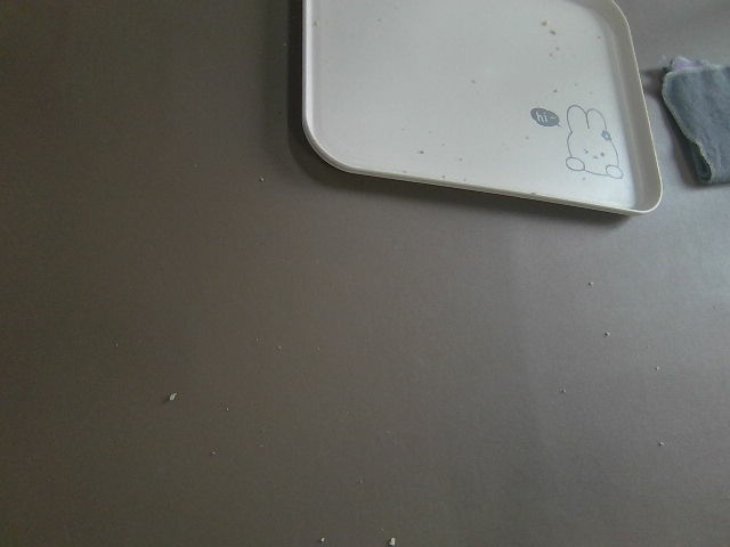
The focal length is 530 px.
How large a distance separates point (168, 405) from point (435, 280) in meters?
0.177

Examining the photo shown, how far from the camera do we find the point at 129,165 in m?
0.294

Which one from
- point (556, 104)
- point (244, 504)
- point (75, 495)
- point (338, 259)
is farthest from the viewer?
point (556, 104)

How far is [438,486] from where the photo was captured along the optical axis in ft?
1.019

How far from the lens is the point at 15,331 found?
25.3 cm

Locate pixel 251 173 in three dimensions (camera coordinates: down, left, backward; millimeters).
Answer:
(-62, 69, -320)

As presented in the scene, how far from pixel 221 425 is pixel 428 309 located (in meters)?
0.143

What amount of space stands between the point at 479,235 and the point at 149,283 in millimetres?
216

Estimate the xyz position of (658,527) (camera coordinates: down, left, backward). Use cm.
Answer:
(17.2, -20.1, -36.1)

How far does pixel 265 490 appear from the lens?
0.275 metres

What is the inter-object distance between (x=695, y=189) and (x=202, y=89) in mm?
424

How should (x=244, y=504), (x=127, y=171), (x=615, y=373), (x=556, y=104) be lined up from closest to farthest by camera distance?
(x=244, y=504) → (x=127, y=171) → (x=615, y=373) → (x=556, y=104)

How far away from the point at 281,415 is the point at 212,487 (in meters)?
0.049

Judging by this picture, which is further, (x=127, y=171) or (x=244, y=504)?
(x=127, y=171)

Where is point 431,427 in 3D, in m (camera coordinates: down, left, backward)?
(0.091, -0.040, -0.319)

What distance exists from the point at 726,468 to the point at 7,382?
0.475 m

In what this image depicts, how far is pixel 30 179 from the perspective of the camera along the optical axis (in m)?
0.273

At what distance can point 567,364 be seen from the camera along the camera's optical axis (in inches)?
14.57

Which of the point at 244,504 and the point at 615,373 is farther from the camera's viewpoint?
the point at 615,373

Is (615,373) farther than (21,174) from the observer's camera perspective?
Yes

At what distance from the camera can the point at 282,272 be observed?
0.310m

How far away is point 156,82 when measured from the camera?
1.029 ft

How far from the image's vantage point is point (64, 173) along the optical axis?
0.281 metres
